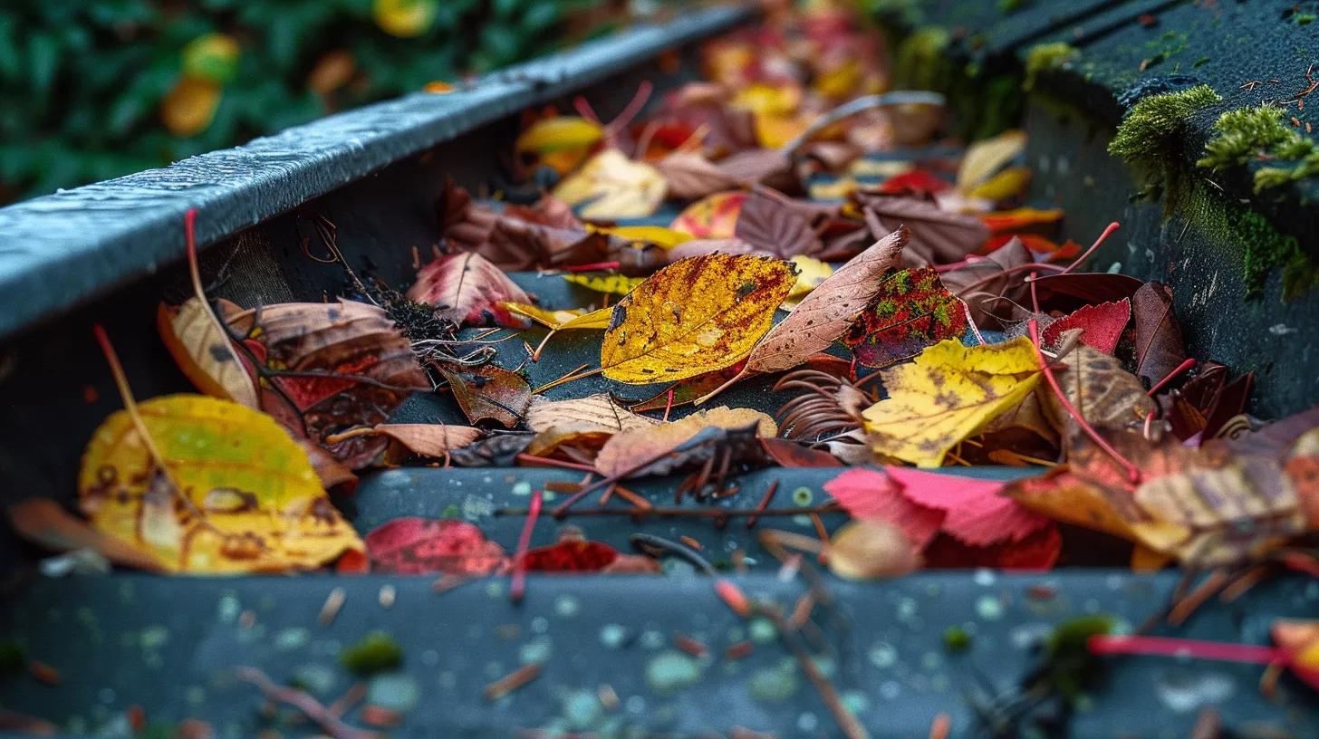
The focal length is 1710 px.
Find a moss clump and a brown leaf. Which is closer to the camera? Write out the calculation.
Moss clump: pixel (1159, 126), depth: about 51.7 cm
Brown leaf: pixel (674, 439), depth: about 44.5 cm
Comparison: 44.5 < 51.7
Closer: brown leaf
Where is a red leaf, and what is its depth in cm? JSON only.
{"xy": [433, 548], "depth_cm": 41.4}
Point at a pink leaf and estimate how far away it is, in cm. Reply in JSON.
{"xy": [1093, 325], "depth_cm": 50.4}
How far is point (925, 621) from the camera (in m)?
0.365
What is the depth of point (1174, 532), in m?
0.378
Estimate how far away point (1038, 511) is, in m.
0.402
